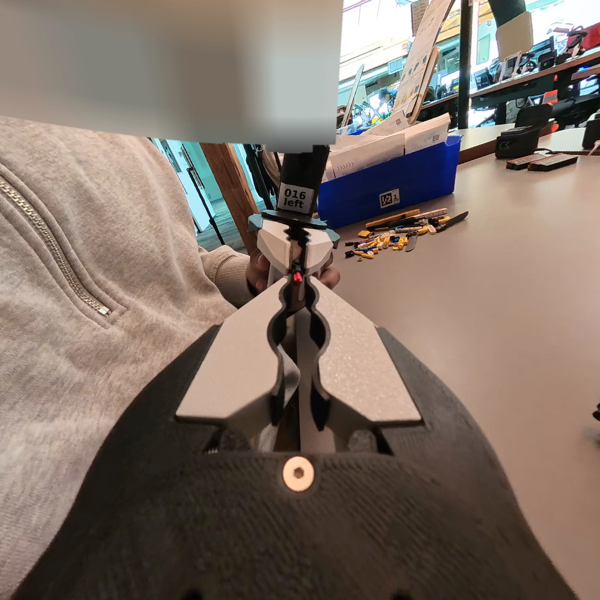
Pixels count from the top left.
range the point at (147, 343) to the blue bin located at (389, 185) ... 20 inches
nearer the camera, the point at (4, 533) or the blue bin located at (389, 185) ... the point at (4, 533)
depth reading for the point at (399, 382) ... 3 inches
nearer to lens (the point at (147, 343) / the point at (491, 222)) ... the point at (147, 343)
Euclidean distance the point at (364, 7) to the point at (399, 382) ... 274 inches
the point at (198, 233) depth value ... 181 inches
